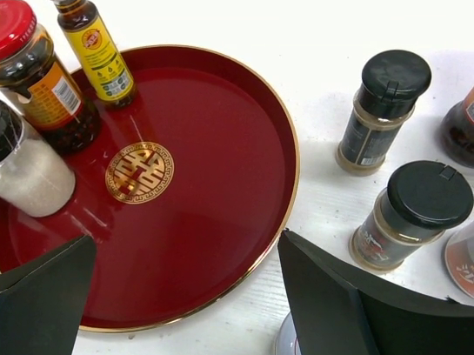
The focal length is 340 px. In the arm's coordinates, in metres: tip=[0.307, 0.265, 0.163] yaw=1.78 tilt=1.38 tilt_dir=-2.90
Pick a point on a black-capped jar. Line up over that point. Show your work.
Black-capped jar: at (426, 198)
Going straight down, the gripper lands at: (220, 300)
Gap right in the image ≈ 0.120 m
Gap up in the image ≈ 0.028 m
Image right, in the arm's axes = (cos(yaw), sin(yaw)) = (cos(1.78), sin(1.78)) = (-0.208, 0.978)
Image up, in the arm's axes = (-sin(yaw), cos(yaw)) = (-0.978, -0.208)
Move = gap right * image right + gap up * image up = 0.120 * (-0.208, 0.978) + 0.028 * (-0.978, -0.208) = (-0.052, 0.112) m
Goal = tip + move = (0.307, 0.265) + (-0.052, 0.112) = (0.255, 0.377) m
Length of the move = sqrt((-0.052)^2 + 0.112^2) = 0.123 m
Lined up to begin with (within 0.02 m)? 0.123 >= 0.02, so no
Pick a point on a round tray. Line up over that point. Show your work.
Round tray: at (181, 228)
Going straight down, the gripper lands at: (220, 300)
Gap right in the image ≈ -0.034 m
Gap up in the image ≈ 0.067 m
Image right, in the arm's axes = (cos(yaw), sin(yaw)) = (cos(1.78), sin(1.78)) = (-0.208, 0.978)
Image up, in the arm's axes = (-sin(yaw), cos(yaw)) = (-0.978, -0.208)
Move = gap right * image right + gap up * image up = -0.034 * (-0.208, 0.978) + 0.067 * (-0.978, -0.208) = (-0.058, -0.047) m
Goal = tip + move = (0.307, 0.265) + (-0.058, -0.047) = (0.249, 0.218) m
Length of the move = sqrt((-0.058)^2 + (-0.047)^2) = 0.075 m
Lined up to begin with (within 0.02 m)? 0.075 >= 0.02, so no
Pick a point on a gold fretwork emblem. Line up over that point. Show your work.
Gold fretwork emblem: at (140, 171)
Going straight down, the gripper lands at: (220, 300)
Gap right in the image ≈ -0.075 m
Gap up in the image ≈ 0.130 m
Image right, in the arm's axes = (cos(yaw), sin(yaw)) = (cos(1.78), sin(1.78)) = (-0.208, 0.978)
Image up, in the arm's axes = (-sin(yaw), cos(yaw)) = (-0.978, -0.208)
Move = gap right * image right + gap up * image up = -0.075 * (-0.208, 0.978) + 0.130 * (-0.978, -0.208) = (-0.112, -0.100) m
Goal = tip + move = (0.307, 0.265) + (-0.112, -0.100) = (0.195, 0.165) m
Length of the move = sqrt((-0.112)^2 + (-0.100)^2) = 0.150 m
Lined up to begin with (within 0.02 m)? 0.150 >= 0.02, so no
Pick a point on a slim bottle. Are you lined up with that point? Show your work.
Slim bottle: at (107, 72)
Going straight down, the gripper lands at: (220, 300)
Gap right in the image ≈ -0.097 m
Gap up in the image ≈ 0.215 m
Image right, in the arm's axes = (cos(yaw), sin(yaw)) = (cos(1.78), sin(1.78)) = (-0.208, 0.978)
Image up, in the arm's axes = (-sin(yaw), cos(yaw)) = (-0.978, -0.208)
Move = gap right * image right + gap up * image up = -0.097 * (-0.208, 0.978) + 0.215 * (-0.978, -0.208) = (-0.190, -0.140) m
Goal = tip + move = (0.307, 0.265) + (-0.190, -0.140) = (0.117, 0.125) m
Length of the move = sqrt((-0.190)^2 + (-0.140)^2) = 0.236 m
Lined up (within 0.02 m)? 0.236 >= 0.02, so no
